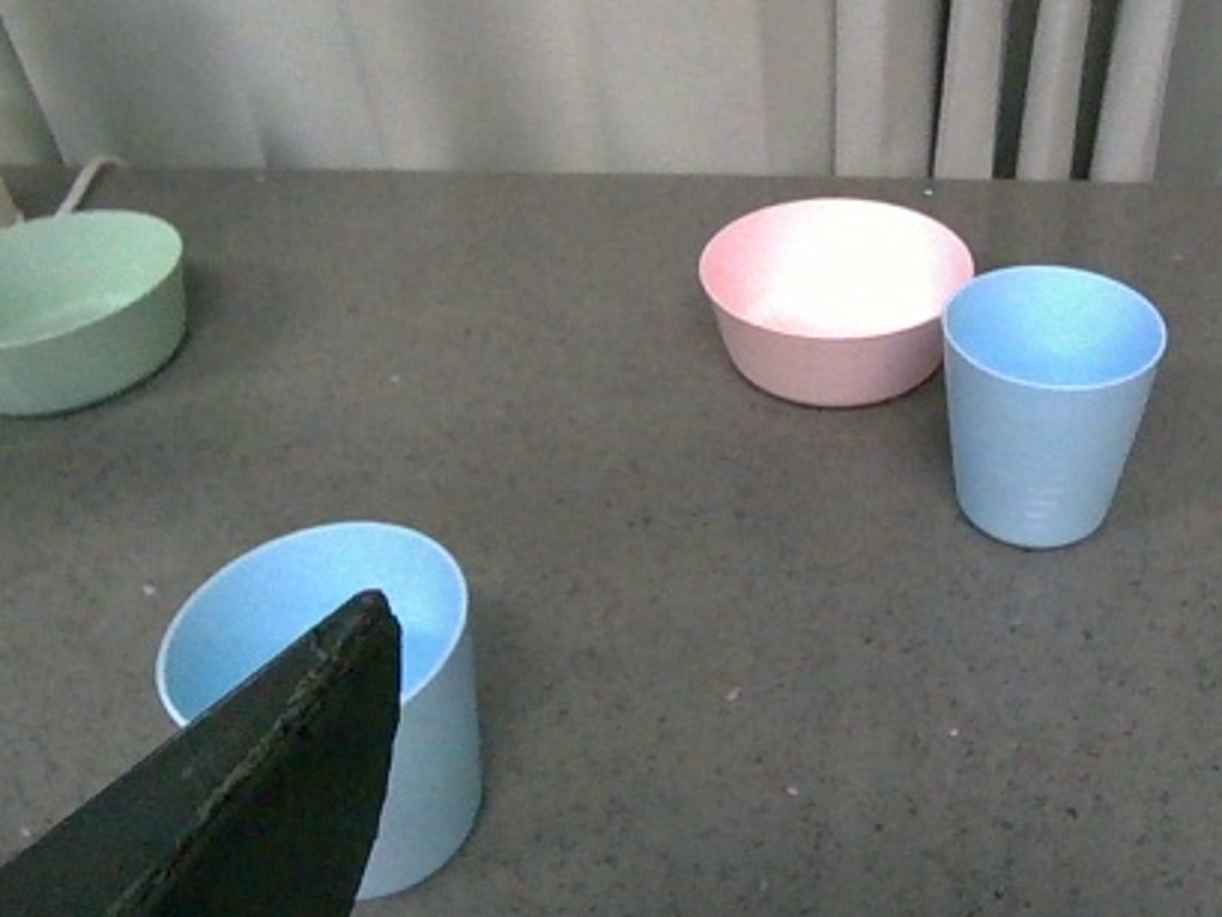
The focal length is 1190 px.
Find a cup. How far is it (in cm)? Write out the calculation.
Location: (1059, 350)
Opposite edges: (1054, 267), (1054, 545)
Size in the image = 545 − 267 = 278 px
Real size ≈ 10.3 cm
Distance from the camera = focal length × real size ÷ size in the image = 1190 × 10.3 ÷ 278 = 44.1 cm
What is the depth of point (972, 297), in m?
0.439
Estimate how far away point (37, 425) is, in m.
0.516
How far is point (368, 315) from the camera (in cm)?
58.8
